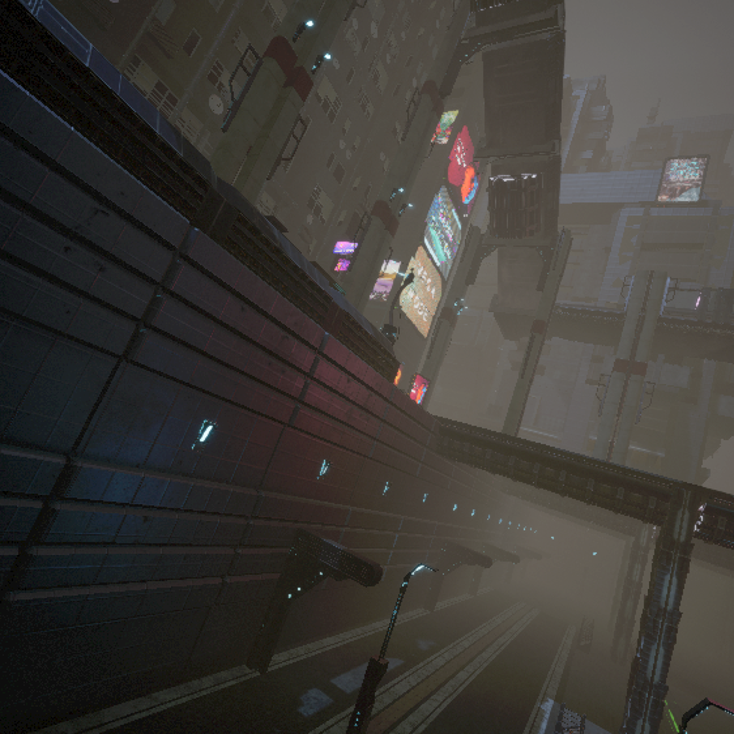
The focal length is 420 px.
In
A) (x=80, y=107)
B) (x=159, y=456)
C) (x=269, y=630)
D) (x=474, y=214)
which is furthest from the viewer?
(x=474, y=214)

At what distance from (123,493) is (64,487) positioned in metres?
1.28

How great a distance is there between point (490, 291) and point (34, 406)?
6716 cm

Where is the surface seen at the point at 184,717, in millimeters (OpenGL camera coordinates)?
(-4936, -9553, -11392)

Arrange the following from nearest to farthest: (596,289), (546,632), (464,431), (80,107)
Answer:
(80,107) → (464,431) → (546,632) → (596,289)

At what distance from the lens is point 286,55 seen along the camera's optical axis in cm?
1688

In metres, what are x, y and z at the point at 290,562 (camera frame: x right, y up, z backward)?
(-2.79, -7.22, -15.40)

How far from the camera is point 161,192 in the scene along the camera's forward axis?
10.2m

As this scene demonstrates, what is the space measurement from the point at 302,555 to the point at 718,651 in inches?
2804

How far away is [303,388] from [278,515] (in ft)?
15.0

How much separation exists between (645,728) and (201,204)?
25733 mm

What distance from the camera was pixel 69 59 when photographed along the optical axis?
8.36m

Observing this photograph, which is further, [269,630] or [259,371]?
[269,630]

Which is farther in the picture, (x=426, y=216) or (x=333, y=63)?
(x=426, y=216)

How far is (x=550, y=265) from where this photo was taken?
1262 inches

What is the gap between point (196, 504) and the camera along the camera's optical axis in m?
11.9

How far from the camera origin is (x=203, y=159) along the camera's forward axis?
1139 centimetres

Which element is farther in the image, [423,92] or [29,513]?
[423,92]

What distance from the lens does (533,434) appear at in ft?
159

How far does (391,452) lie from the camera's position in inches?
826

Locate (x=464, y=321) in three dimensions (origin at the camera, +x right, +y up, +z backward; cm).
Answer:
(1570, 714, -6661)

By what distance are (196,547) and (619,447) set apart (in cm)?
2916

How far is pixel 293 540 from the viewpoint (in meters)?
15.8
